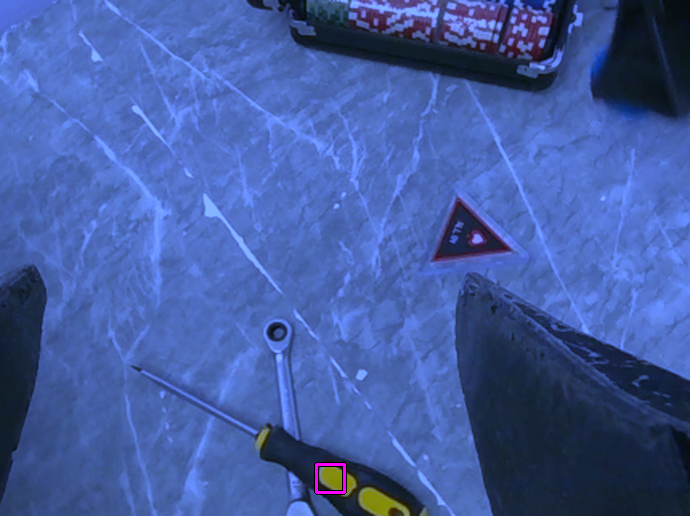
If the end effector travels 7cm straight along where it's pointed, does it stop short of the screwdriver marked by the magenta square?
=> no
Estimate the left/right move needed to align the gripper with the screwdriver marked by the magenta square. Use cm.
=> right: 3.4
